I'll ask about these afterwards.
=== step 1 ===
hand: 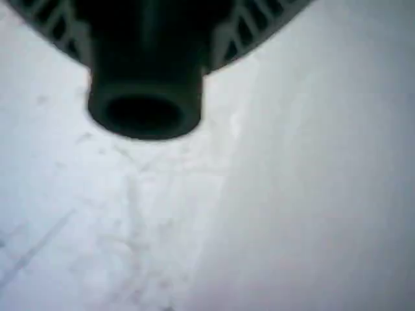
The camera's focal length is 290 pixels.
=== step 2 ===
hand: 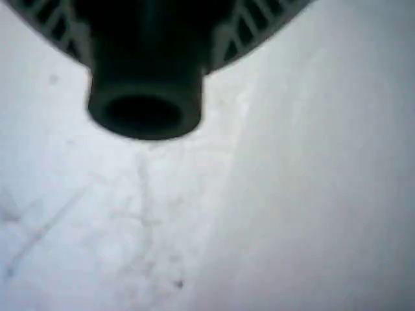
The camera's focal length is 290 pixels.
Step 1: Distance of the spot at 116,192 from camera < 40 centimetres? yes
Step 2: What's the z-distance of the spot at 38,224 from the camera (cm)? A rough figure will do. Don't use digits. twenty-four centimetres
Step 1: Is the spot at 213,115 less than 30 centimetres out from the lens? yes
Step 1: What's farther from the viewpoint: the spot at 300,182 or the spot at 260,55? the spot at 300,182
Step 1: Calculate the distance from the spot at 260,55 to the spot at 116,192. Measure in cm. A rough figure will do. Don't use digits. fifteen centimetres
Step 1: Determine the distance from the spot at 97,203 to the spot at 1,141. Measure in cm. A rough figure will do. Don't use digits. eight centimetres
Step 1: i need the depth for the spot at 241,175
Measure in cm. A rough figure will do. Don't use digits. twenty-two centimetres
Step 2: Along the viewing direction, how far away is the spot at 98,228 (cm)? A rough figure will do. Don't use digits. twenty-four centimetres
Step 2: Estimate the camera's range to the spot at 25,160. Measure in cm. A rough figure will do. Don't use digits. twenty-two centimetres
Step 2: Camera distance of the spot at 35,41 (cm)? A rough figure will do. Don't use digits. nineteen centimetres
